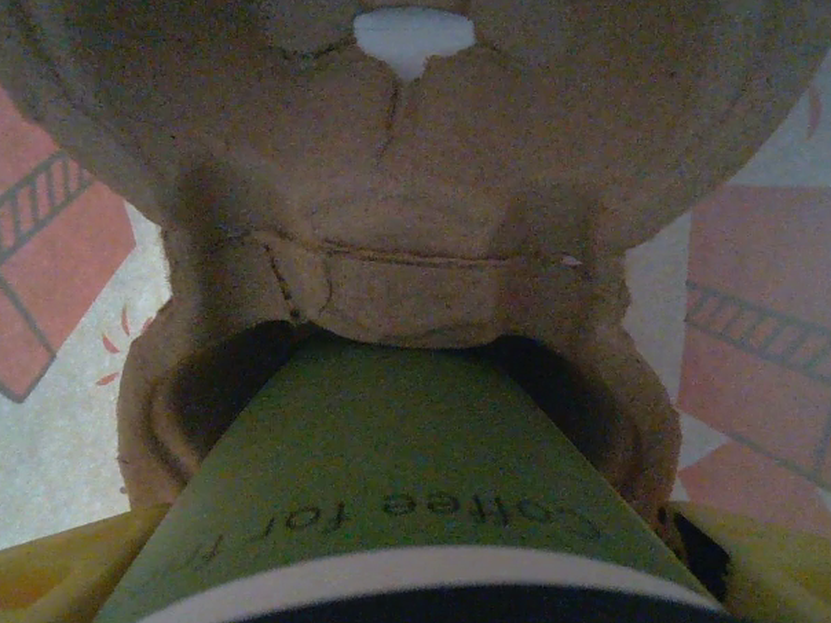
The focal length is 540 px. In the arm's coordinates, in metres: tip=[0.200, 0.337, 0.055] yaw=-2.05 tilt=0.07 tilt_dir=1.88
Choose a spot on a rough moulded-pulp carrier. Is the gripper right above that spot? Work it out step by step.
Rough moulded-pulp carrier: pixel (395, 173)
Where the gripper would land: (432, 373)
Offset right in the picture ≈ -0.005 m
Offset up in the picture ≈ 0.054 m
Picture right, in the arm's axes = (cos(yaw), sin(yaw)) = (cos(-2.05), sin(-2.05)) = (-0.461, -0.887)
Picture up, in the arm's axes = (-sin(yaw), cos(yaw)) = (0.887, -0.461)
Move = offset right × picture right + offset up × picture up = -0.005 × (-0.461, -0.887) + 0.054 × (0.887, -0.461) = (0.050, -0.020) m
Target = tip + move = (0.200, 0.337) + (0.050, -0.020) = (0.250, 0.317) m
Distance to move = √(0.050² + (-0.020)²) = 0.054 m
Lined up (within 0.02 m)? 0.054 ≥ 0.02, so no
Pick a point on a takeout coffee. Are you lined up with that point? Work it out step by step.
Takeout coffee: pixel (395, 475)
Where the gripper would land: (432, 373)
Offset right in the picture ≈ -0.003 m
Offset up in the picture ≈ 0.029 m (measured parallel to the ground, though from here the point appears below the landing spot)
Picture right, in the arm's axes = (cos(yaw), sin(yaw)) = (cos(-2.05), sin(-2.05)) = (-0.461, -0.887)
Picture up, in the arm's axes = (-sin(yaw), cos(yaw)) = (0.887, -0.461)
Move = offset right × picture right + offset up × picture up = -0.003 × (-0.461, -0.887) + 0.029 × (0.887, -0.461) = (0.027, -0.011) m
Target = tip + move = (0.200, 0.337) + (0.027, -0.011) = (0.227, 0.326) m
Distance to move = √(0.027² + (-0.011)²) = 0.029 m
Lined up (within 0.02 m)? 0.029 ≥ 0.02, so no
